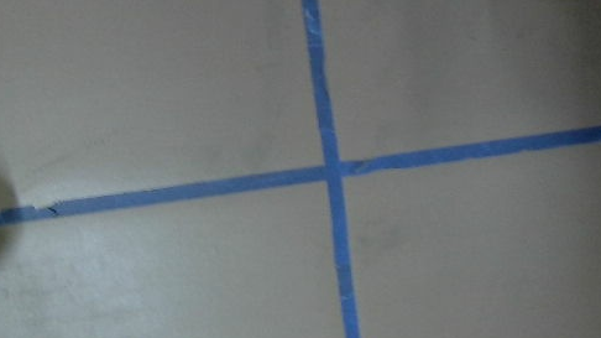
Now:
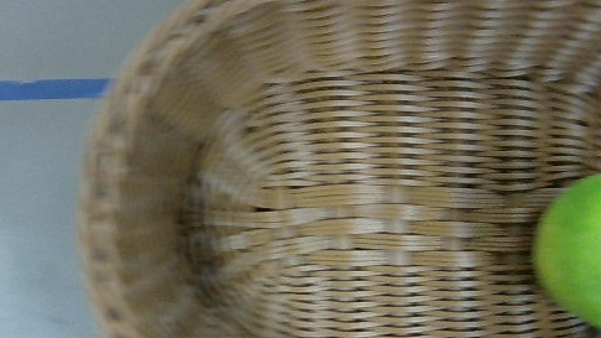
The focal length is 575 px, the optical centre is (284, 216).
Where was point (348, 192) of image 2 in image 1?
out of view
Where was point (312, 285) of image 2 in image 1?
out of view
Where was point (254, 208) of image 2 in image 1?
out of view
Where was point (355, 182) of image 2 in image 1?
out of view
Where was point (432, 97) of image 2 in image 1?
out of view
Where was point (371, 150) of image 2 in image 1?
out of view
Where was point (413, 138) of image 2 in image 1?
out of view
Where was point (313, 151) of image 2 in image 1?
out of view
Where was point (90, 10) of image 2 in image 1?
out of view
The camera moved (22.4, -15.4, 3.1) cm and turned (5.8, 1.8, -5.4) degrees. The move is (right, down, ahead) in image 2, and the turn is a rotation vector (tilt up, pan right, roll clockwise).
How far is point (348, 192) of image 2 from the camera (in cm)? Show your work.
Same point in image 1: out of view, so can't triangulate
Estimated depth ≈ 30.4 cm
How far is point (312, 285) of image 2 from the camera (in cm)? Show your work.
Same point in image 1: out of view, so can't triangulate
Estimated depth ≈ 30.5 cm
